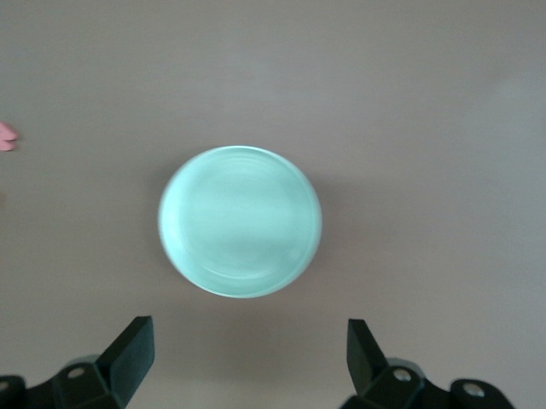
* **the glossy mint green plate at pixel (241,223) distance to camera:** 0.43 metres
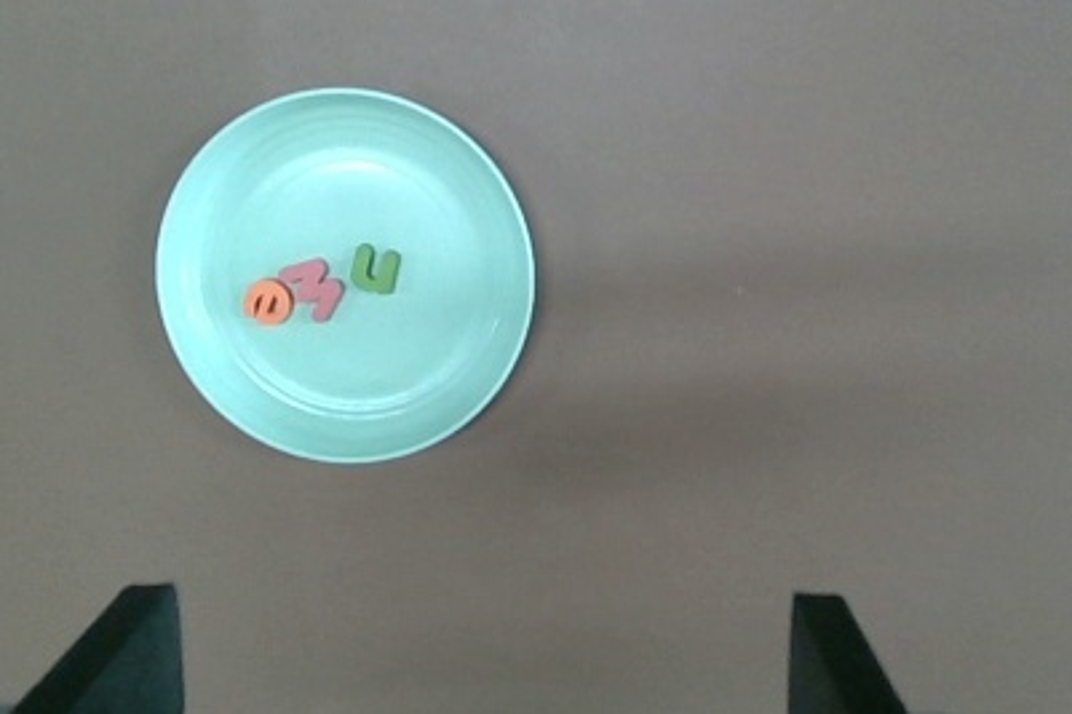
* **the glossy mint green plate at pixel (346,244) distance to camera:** 0.56 metres
